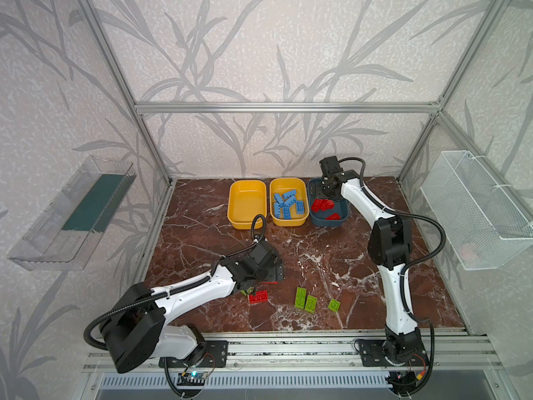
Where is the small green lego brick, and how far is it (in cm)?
(334, 305), 82.8 cm
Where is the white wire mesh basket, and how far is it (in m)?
(486, 226), 0.636 m
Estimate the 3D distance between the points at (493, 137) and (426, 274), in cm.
51.2
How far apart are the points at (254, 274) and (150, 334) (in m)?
0.28
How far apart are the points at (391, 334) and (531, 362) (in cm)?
37.5
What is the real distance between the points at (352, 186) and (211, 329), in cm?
63.8
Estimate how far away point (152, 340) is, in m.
0.40
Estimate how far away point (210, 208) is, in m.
1.11
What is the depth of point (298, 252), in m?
0.98
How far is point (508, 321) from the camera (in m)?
0.71
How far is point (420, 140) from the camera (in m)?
1.07
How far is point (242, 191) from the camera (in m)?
1.16
